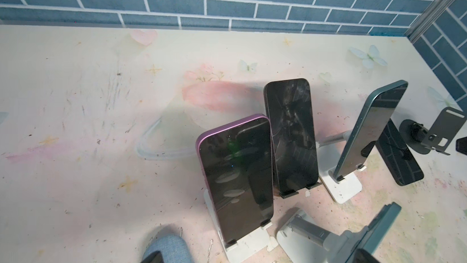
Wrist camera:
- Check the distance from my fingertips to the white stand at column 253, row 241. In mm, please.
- The fingertips are 207 mm from the white stand at column 253, row 241.
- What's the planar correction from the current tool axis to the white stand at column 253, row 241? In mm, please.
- To line the gripper up with the white stand at column 253, row 241 in its own frame, it should move 2 mm to the left and 156 mm down.
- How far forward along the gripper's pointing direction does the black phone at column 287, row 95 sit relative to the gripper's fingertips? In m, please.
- I'd say 0.205 m.
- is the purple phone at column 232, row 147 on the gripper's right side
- nope
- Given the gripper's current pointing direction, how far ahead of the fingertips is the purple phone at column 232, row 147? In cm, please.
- It's 9.3 cm.
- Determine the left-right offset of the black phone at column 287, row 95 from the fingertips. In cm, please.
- It's 4.6 cm to the right.
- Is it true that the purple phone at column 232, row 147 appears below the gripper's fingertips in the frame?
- Nope.
